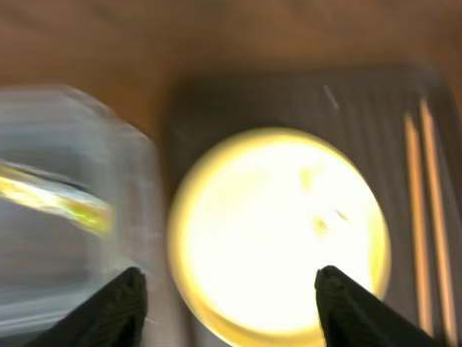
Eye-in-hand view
Input: State the distance between the gripper fingertips and the yellow plate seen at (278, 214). Answer in a sentence.
Output: The yellow plate sits 20.6 cm from the gripper's fingertips.
